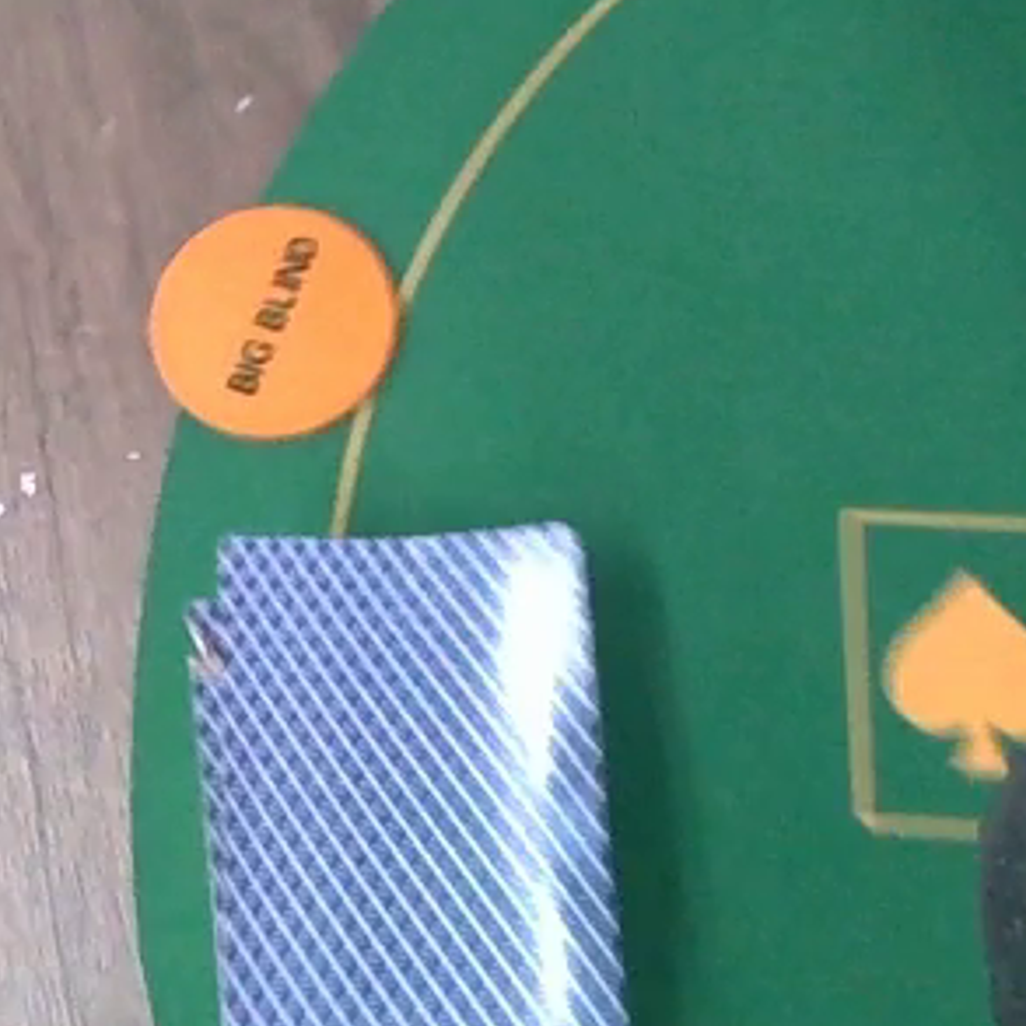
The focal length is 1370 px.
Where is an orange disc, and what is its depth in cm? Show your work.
Position in the image: (278, 306)
Opposite edges: (155, 293), (390, 351)
Span in pixels = sqrt((390 - 155)**2 + (351 - 293)**2) = 242 px
Real span ~ 4.9 cm
Distance from the camera = focal length * real span / span in pixels = 1370 * 4.9 / 242 = 27.7 cm
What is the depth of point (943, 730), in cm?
24.0
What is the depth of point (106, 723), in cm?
25.7
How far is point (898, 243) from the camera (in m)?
0.270
